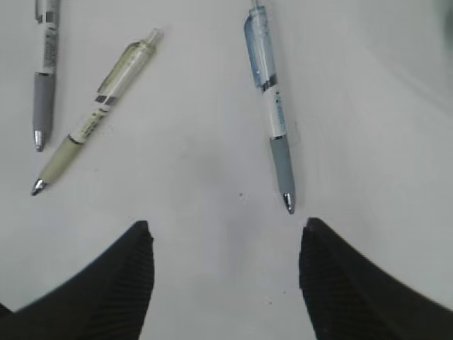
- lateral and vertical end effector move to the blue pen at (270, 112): Right 3.3 cm and up 0.4 cm.
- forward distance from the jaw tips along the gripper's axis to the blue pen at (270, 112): 12.2 cm.
